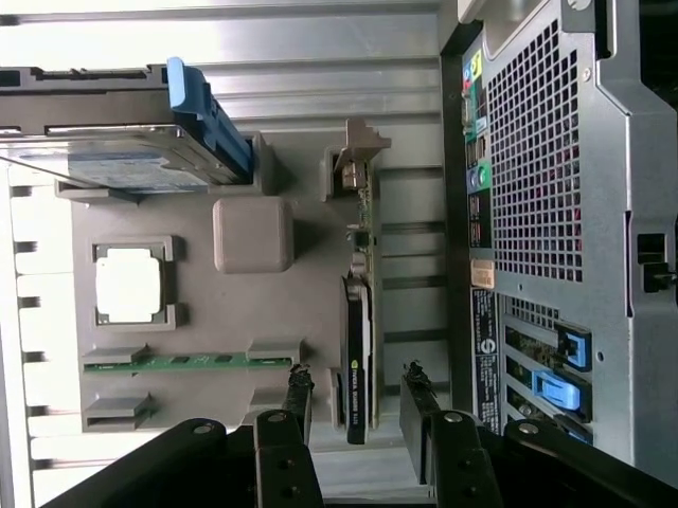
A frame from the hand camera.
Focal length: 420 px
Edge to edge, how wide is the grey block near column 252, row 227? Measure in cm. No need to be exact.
3 centimetres.
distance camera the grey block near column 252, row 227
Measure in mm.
156 millimetres.
